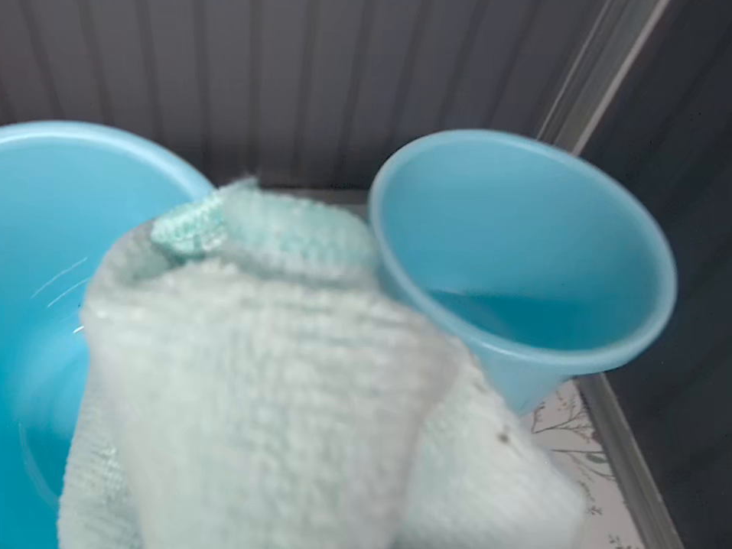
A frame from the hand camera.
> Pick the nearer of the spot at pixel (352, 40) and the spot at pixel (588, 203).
Between the spot at pixel (588, 203) and the spot at pixel (352, 40), the nearer to the camera turns out to be the spot at pixel (588, 203).
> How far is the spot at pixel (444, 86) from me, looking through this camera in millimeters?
Relative to the camera, the spot at pixel (444, 86) sits at a depth of 604 millimetres.
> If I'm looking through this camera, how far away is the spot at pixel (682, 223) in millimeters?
The range from the camera to the spot at pixel (682, 223) is 530 millimetres.
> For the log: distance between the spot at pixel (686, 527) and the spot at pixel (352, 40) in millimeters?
Straight-line distance, the spot at pixel (686, 527) to the spot at pixel (352, 40): 533 millimetres.
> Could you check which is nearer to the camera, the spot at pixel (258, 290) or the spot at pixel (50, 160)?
In this photo, of the spot at pixel (258, 290) and the spot at pixel (50, 160), the one closer to the camera is the spot at pixel (258, 290).
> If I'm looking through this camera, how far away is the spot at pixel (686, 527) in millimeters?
As far as I can tell, the spot at pixel (686, 527) is 530 millimetres from the camera.
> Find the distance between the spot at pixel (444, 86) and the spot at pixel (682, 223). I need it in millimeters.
Between the spot at pixel (444, 86) and the spot at pixel (682, 223), the distance is 263 millimetres.
